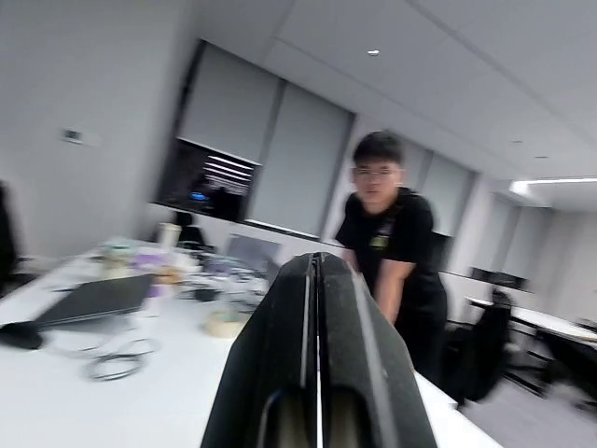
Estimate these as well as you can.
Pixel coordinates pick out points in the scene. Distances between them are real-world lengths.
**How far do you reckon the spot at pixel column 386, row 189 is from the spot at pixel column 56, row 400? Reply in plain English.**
A straight line from the spot at pixel column 386, row 189 to the spot at pixel column 56, row 400 would be 100.8 cm long.

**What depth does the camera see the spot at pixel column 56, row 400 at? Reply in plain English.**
In this image, the depth of the spot at pixel column 56, row 400 is roughly 45.0 cm.

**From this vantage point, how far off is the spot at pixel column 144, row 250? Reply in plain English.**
As far as I can tell, the spot at pixel column 144, row 250 is 123.5 cm from the camera.

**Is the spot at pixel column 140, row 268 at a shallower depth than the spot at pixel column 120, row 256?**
Nope

